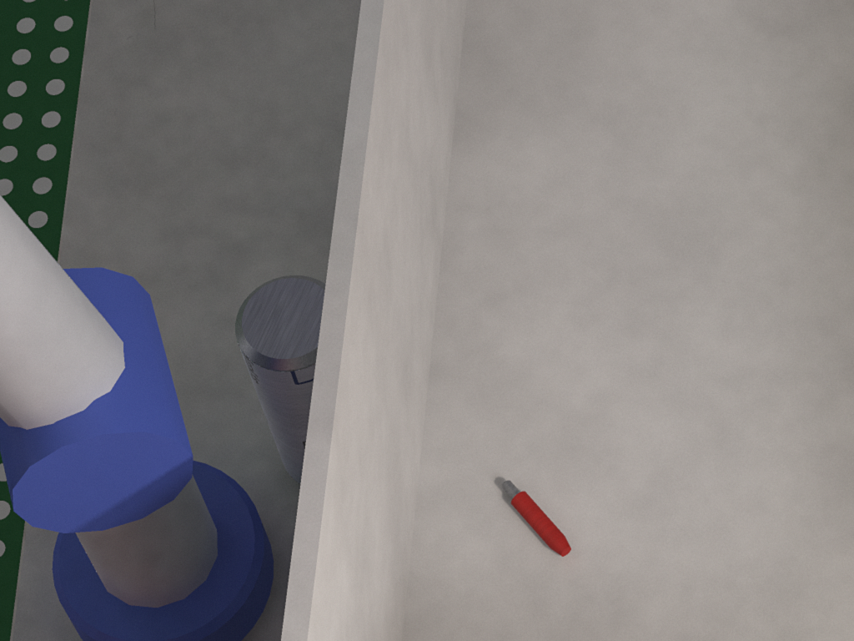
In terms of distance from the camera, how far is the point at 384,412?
1.294 meters

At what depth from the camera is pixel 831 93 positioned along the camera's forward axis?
1.483 metres

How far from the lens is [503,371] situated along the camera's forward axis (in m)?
1.420

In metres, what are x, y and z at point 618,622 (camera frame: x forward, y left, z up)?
(1.339, -0.094, -0.148)

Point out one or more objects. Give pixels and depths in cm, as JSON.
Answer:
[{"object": "plug", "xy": [537, 519], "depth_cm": 136.3}]

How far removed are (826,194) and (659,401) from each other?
152 mm

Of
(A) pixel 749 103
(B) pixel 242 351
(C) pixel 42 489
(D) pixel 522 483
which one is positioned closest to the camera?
(C) pixel 42 489

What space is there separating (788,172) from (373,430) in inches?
12.68

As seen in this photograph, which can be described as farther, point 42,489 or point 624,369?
point 624,369

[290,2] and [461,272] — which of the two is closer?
[461,272]

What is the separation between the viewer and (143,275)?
58.42 inches

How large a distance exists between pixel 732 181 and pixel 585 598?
0.256 meters

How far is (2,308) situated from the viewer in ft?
3.612

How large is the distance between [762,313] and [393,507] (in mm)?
235

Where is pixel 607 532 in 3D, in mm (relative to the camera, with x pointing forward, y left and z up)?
(1365, -90, -106)

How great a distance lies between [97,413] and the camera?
46.25 inches

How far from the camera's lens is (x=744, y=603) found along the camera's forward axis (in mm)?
1335

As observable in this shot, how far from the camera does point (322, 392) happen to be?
3.857 feet
